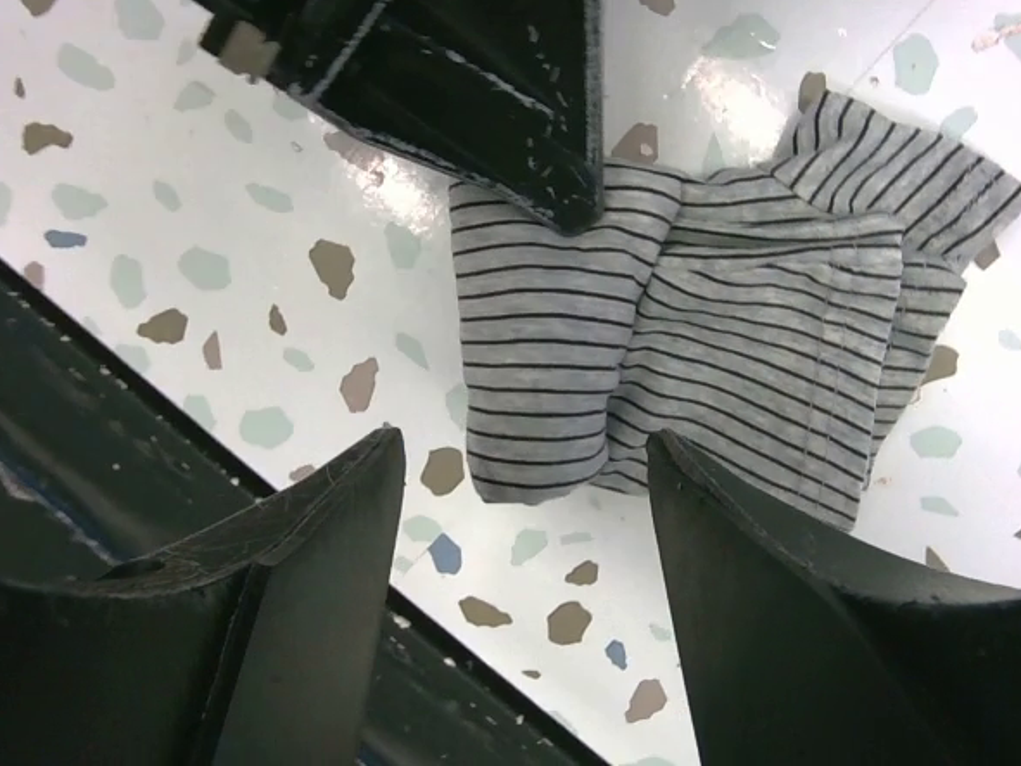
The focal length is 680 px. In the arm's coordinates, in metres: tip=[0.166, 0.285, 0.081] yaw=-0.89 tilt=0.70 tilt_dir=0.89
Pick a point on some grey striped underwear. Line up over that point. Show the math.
Grey striped underwear: pixel (754, 312)
Where the gripper would land: (542, 408)
Error right in the picture ≈ 0.054 m
Error up in the picture ≈ 0.024 m
Picture right, in the arm's axes = (cos(yaw), sin(yaw)) = (cos(-0.89), sin(-0.89)) = (0.629, -0.777)
Picture up, in the arm's axes = (-sin(yaw), cos(yaw)) = (0.777, 0.629)
Move = error right × picture right + error up × picture up = 0.054 × (0.629, -0.777) + 0.024 × (0.777, 0.629) = (0.053, -0.027) m
Target = tip + move = (0.166, 0.285) + (0.053, -0.027) = (0.219, 0.258) m
Distance to move = √(0.053² + (-0.027)²) = 0.059 m
Lined up before the move (within 0.02 m)? 0.059 ≥ 0.02, so no
